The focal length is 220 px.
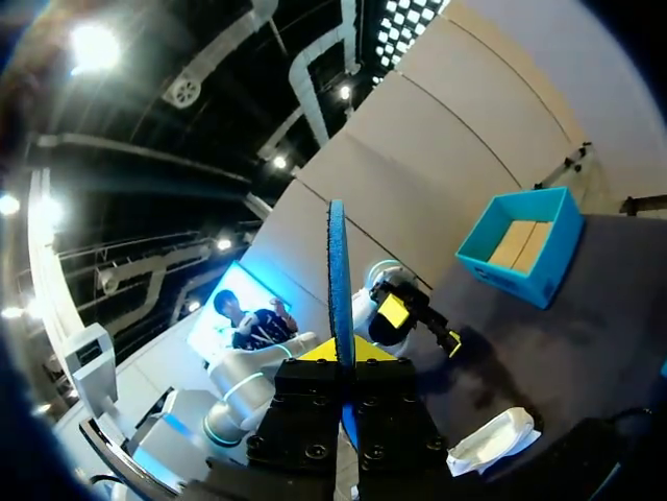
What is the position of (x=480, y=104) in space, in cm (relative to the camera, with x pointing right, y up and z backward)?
(117.5, 134.2, -132.9)

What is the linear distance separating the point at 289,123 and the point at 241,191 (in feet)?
6.915

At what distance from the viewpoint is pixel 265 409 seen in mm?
358

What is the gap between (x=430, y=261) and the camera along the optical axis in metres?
1.970

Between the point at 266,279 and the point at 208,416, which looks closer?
the point at 208,416

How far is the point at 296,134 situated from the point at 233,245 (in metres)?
3.533

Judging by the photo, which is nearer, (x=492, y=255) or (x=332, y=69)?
(x=492, y=255)

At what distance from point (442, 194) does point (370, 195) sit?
0.677 metres

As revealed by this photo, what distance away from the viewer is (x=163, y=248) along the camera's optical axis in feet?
11.653

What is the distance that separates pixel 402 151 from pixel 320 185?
808 mm

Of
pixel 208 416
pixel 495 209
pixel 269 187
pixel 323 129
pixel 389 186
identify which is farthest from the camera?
pixel 269 187

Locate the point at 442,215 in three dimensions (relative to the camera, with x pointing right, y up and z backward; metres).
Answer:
(0.879, 0.383, -1.895)

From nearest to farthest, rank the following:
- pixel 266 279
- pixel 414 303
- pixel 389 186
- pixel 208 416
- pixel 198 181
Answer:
pixel 414 303, pixel 208 416, pixel 389 186, pixel 266 279, pixel 198 181

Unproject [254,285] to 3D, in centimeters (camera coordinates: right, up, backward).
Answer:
(-81.6, -25.2, -178.5)

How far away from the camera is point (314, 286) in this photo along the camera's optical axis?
2.120 metres

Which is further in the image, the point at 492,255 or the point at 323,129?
the point at 323,129

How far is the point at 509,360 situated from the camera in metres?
0.389

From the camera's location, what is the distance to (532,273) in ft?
1.173

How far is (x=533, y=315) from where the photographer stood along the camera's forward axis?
1.322 feet

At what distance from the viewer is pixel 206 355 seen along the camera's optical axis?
5.428 ft

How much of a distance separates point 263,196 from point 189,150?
2.784 metres

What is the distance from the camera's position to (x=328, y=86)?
424.3cm

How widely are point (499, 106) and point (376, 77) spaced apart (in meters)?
4.138
